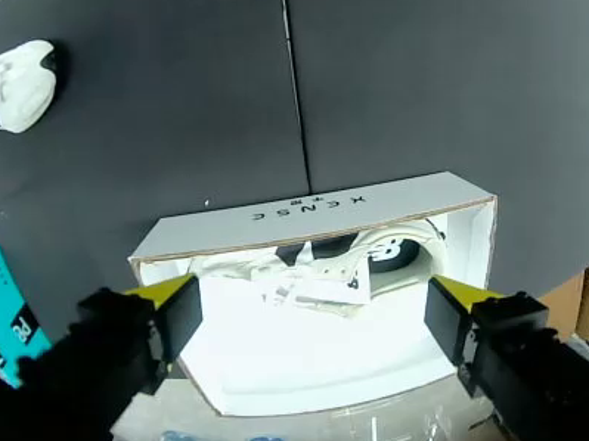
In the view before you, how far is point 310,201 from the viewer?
1.133 ft

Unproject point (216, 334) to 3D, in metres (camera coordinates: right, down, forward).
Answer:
(-0.113, 0.167, 0.422)

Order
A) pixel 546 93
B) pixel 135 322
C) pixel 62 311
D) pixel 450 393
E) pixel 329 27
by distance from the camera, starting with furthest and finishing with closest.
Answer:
1. pixel 450 393
2. pixel 62 311
3. pixel 546 93
4. pixel 329 27
5. pixel 135 322

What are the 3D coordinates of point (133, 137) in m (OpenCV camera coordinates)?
(-0.194, -0.092, 0.327)

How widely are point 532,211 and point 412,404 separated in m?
2.10

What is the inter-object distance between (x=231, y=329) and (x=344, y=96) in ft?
1.12

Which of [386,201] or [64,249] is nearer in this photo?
[386,201]

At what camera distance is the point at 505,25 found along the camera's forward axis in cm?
28.8

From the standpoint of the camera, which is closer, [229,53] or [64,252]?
[229,53]

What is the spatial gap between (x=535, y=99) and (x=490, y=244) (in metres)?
0.24

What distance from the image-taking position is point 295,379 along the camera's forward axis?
44.7cm

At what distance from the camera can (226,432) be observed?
6.069ft

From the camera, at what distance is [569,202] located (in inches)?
16.00

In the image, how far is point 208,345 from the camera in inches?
16.84

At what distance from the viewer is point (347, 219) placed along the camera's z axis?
0.960 feet

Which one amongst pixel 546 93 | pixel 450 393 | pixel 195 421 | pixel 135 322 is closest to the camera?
pixel 135 322

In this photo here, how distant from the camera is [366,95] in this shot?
1.061 feet

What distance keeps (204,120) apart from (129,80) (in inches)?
4.25

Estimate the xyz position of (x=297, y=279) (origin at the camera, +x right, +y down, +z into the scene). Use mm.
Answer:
(3, 59, 306)

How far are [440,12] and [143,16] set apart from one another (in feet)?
1.18

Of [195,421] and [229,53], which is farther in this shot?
[195,421]

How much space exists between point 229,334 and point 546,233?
0.56m

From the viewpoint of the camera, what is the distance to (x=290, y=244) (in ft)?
0.91
